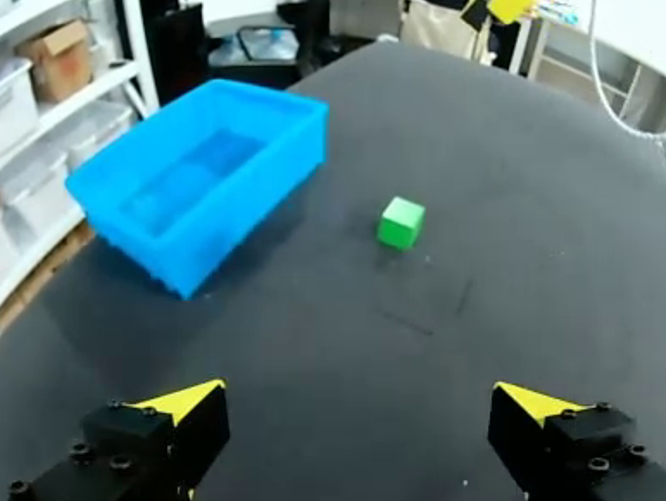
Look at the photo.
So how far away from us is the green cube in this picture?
12.0 inches
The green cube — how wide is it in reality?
1.4 inches
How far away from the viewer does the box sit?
12.1 inches
